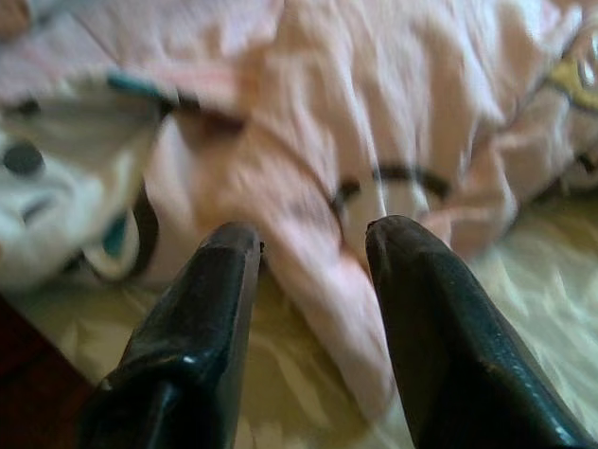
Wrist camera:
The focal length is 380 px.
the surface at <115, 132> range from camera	20cm
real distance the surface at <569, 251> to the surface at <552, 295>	4cm
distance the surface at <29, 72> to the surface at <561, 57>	32cm
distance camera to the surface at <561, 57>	20cm
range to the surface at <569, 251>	24cm
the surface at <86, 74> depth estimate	19cm
